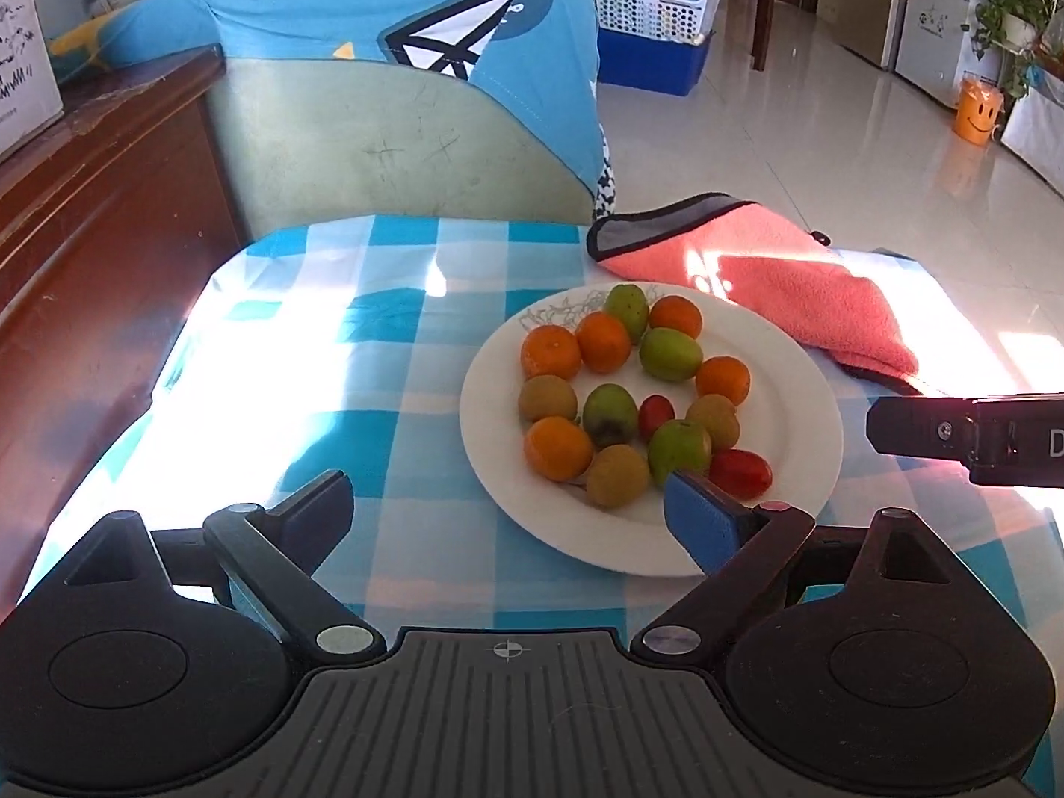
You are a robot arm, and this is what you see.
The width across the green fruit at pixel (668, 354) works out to 3 cm.
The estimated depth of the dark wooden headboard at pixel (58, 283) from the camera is 23 cm.
